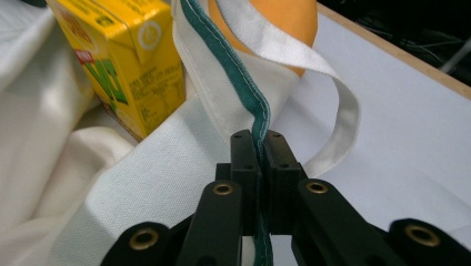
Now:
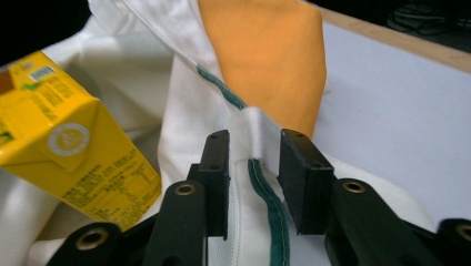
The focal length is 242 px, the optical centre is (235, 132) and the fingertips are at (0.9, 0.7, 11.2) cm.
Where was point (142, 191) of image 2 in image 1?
[173, 103]
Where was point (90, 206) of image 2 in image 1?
[141, 102]
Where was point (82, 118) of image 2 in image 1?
[161, 21]
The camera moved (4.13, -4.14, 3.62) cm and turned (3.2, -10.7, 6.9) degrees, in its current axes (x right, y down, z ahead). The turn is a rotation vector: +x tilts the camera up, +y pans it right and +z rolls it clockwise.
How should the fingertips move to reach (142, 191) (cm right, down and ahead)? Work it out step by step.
Match in image 1: (173, 103)
Lens distortion: small
Corrected for the turn = (173, 103) rotated by (-3.2, 10.7, -6.9) degrees = (217, 122)
Disparity in x = 217 - 142 = 75 px
Pixels from centre = 217 - 235 = -18 px
Depth = (focal length × move right - pixels from centre × move ahead) / disparity = (242 × 4.13 - (-18) × 3.62) / 75 = (999.46 - (-65.16)) / 75 = 1064.62 / 75 = 14.2 cm
Right of the camera = (x - centre x) × depth / focal length = (142 - 235) × 14.2 / 242 = -5.5 cm
Down from the camera = (y - centre y) × depth / focal length = (191 - 132) × 14.2 / 242 = 3.5 cm
Offset = (right, down, depth) - fingertips = (-5.5, 3.5, 14.2) - (0.9, 0.7, 11.2) = (-6.4, 2.8, 3.0) cm
Would closing now pinch that exact spot? no
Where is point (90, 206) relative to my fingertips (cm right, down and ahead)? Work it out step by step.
Match in image 1: (141, 102)
Lens distortion: small
Corrected for the turn = (141, 102) rotated by (-3.2, 10.7, -6.9) degrees = (188, 125)
Disparity in x = 188 - 90 = 98 px
Pixels from centre = 188 - 235 = -47 px
Depth = (focal length × move right - pixels from centre × move ahead) / disparity = (242 × 4.13 - (-47) × 3.62) / 98 = (999.46 - (-170.14)) / 98 = 1169.6 / 98 = 11.9 cm
Right of the camera = (x - centre x) × depth / focal length = (90 - 235) × 11.9 / 242 = -7.1 cm
Down from the camera = (y - centre y) × depth / focal length = (206 - 132) × 11.9 / 242 = 3.6 cm
Offset = (right, down, depth) - fingertips = (-7.1, 3.6, 11.9) - (0.9, 0.7, 11.2) = (-8.0, 2.9, 0.7) cm
Would closing now pinch that exact spot? no
